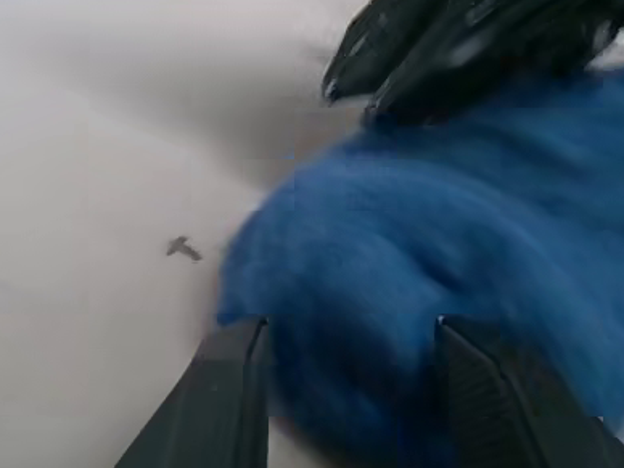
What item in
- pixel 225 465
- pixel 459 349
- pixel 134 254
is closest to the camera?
pixel 225 465

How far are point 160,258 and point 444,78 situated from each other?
75 mm

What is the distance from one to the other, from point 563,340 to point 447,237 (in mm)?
24

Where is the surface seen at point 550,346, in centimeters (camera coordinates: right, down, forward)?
(3.7, 1.8, 9.8)

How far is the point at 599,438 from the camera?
2.57 inches

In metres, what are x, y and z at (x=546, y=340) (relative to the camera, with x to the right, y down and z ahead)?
(0.036, 0.017, 0.099)

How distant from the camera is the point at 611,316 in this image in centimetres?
11.2

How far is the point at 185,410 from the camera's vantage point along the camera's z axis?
0.224 feet

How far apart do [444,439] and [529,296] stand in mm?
28

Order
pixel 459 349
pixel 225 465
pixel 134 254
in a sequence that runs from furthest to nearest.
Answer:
pixel 134 254, pixel 459 349, pixel 225 465

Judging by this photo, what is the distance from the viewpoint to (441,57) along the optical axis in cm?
14.5

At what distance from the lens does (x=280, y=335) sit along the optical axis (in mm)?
101

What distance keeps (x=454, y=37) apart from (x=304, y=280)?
76 mm

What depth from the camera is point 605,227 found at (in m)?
0.139

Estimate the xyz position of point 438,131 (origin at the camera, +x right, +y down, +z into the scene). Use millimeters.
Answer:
(29, -23, 148)

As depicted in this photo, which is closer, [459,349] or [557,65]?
[459,349]

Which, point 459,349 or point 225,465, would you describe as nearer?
point 225,465

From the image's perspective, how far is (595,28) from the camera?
6.36 inches

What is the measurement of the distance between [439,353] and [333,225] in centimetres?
2.8

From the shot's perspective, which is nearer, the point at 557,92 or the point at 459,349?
the point at 459,349

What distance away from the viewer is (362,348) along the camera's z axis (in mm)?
94

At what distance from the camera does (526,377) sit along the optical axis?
0.074 m
